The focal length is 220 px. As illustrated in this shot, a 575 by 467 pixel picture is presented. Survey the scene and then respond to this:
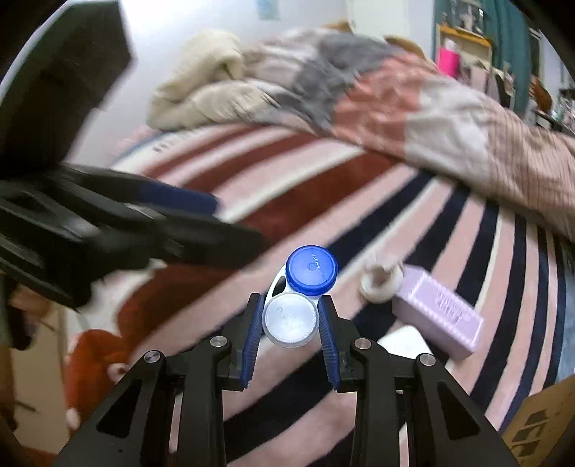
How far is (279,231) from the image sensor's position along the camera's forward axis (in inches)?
9.57

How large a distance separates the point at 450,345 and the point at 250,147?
42.5cm

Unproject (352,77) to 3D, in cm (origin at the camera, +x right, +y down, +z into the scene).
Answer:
(14.0, -36.0, 36.1)

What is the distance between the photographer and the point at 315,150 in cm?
37.0

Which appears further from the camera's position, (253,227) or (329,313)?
(253,227)

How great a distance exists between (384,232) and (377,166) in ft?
0.519

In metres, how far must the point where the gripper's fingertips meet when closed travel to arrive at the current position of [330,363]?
0.056

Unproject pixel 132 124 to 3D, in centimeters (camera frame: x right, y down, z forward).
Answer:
(-100.1, -78.4, 101.5)

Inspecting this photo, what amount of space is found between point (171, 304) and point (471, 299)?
0.305 metres

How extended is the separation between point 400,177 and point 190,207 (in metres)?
0.311

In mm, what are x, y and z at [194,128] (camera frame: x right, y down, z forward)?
(-261, -333, 528)

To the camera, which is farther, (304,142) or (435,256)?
(304,142)

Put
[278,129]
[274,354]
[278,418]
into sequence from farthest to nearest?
[278,129], [274,354], [278,418]

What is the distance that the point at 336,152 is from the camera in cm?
36.2

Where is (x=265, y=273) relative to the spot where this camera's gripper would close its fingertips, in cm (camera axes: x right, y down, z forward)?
(-2.2, -1.0, 8.0)

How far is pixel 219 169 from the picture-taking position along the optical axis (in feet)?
1.136

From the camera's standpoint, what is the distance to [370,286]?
0.189 metres

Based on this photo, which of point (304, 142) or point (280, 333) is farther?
point (304, 142)

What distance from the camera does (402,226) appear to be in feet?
0.783

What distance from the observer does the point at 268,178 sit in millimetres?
315

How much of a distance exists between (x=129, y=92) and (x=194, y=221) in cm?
162.3

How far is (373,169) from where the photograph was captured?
0.324m

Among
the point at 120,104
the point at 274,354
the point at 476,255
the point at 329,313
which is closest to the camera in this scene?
the point at 329,313

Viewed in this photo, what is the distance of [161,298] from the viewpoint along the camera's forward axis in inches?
7.66

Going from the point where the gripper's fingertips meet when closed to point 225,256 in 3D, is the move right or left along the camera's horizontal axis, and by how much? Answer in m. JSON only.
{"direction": "left", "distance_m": 0.021}

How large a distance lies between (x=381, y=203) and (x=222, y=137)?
37.1 centimetres

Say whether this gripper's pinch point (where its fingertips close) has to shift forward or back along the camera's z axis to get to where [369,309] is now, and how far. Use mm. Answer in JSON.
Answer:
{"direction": "forward", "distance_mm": 51}
